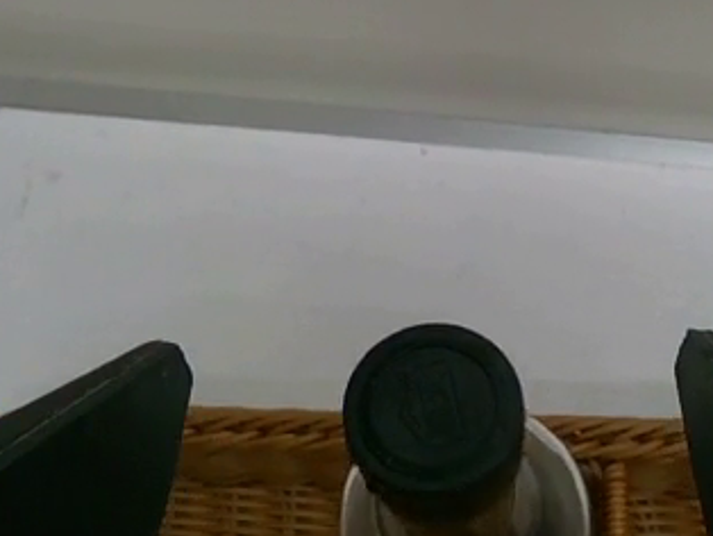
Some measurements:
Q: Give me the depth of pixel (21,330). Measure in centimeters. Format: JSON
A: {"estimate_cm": 48.4}
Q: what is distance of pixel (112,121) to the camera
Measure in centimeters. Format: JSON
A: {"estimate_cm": 54.9}
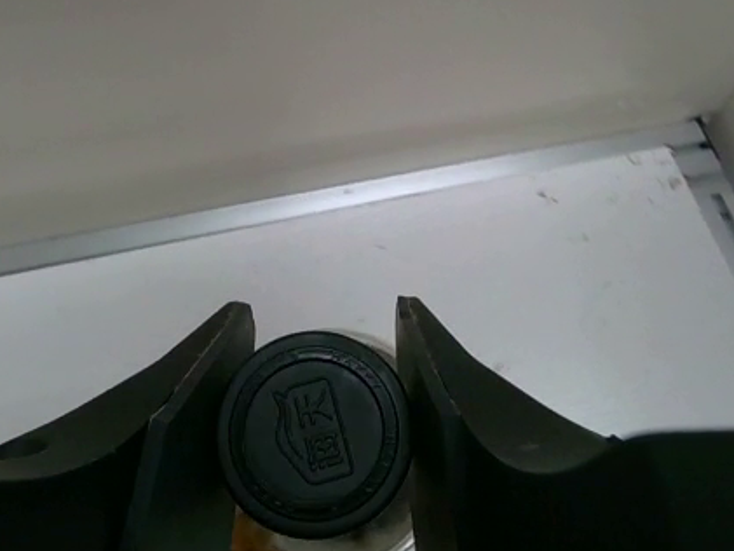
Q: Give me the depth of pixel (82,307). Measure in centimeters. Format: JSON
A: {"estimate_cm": 47.2}
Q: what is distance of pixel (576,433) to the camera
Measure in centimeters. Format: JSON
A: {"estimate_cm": 7.9}
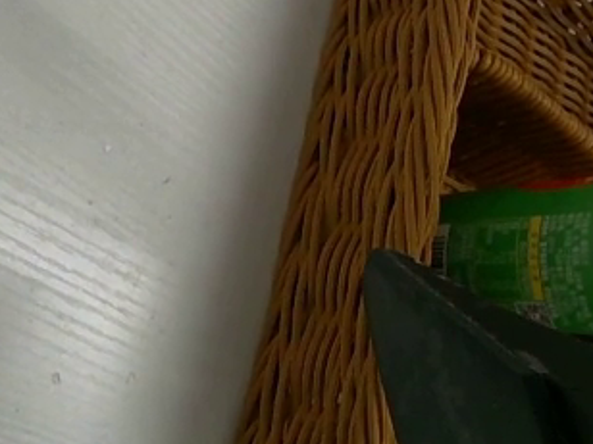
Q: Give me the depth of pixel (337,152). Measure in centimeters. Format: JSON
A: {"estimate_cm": 25.7}
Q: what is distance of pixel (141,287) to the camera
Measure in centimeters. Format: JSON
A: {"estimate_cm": 22.5}
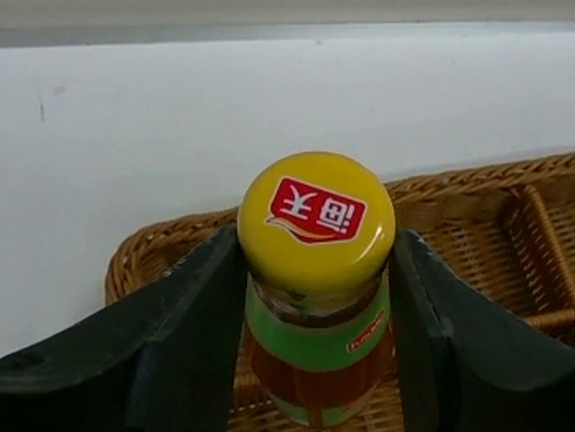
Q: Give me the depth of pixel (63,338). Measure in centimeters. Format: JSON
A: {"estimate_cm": 8.9}
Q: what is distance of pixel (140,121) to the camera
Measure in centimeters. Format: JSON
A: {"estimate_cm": 50.1}
